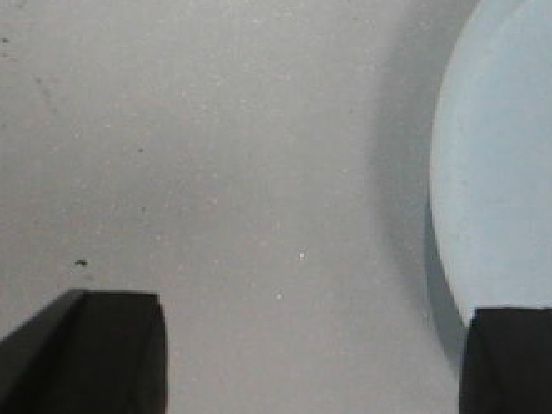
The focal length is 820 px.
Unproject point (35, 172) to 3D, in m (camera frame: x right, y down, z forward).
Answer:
(-0.070, -0.010, 0.245)

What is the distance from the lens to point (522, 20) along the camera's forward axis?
24.8 centimetres

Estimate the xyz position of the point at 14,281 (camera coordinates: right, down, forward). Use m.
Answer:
(-0.075, 0.021, 0.242)

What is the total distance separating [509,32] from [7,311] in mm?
170

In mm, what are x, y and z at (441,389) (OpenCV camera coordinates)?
(48, 53, 237)

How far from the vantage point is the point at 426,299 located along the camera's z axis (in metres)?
0.24

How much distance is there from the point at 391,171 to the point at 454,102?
2.9 cm

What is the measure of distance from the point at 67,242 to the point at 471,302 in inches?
4.69

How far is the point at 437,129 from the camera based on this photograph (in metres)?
0.24

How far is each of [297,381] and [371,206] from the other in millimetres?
55

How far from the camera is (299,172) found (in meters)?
0.24

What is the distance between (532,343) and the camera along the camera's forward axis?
0.10 m

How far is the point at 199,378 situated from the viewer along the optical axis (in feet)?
0.78

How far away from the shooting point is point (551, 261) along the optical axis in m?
0.24

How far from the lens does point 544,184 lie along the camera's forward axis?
0.24 m

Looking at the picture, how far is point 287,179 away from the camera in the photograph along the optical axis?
0.801ft

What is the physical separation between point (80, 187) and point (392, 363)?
104 mm
